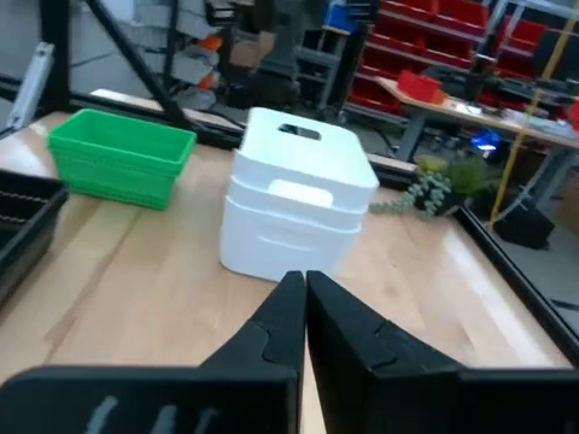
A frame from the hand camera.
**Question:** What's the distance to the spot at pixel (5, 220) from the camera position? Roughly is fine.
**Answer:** approximately 34 centimetres

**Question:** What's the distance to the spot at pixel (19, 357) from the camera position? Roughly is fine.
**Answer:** approximately 26 centimetres

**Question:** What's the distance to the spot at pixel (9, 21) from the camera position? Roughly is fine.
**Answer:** approximately 309 centimetres

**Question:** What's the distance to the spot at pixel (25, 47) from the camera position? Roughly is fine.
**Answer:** approximately 314 centimetres

